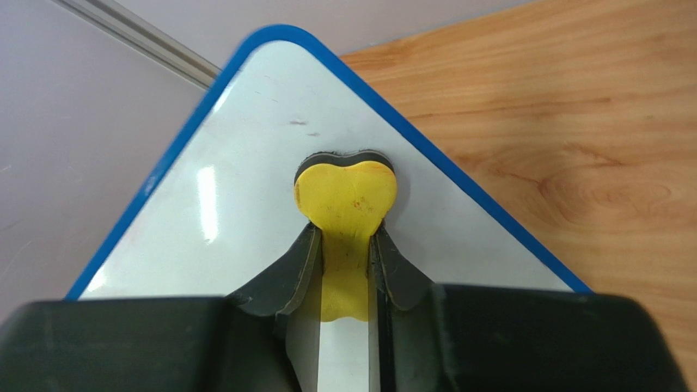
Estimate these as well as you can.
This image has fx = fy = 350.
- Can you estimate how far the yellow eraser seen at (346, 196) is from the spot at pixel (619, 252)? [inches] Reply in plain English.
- It comes to 6.6 inches.
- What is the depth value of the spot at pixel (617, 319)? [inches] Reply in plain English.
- Maybe 1.3 inches.
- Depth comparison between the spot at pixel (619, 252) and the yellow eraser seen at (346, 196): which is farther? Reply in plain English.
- The spot at pixel (619, 252) is further away.
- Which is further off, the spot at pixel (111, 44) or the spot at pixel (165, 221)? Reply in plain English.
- the spot at pixel (111, 44)
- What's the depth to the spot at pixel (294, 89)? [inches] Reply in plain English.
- Its depth is about 5.1 inches.
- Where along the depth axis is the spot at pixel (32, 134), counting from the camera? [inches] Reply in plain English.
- About 15.6 inches from the camera.
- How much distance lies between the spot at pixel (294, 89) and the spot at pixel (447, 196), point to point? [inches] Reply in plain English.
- About 2.8 inches.
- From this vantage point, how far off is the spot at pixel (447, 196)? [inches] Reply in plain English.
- 5.4 inches or so.
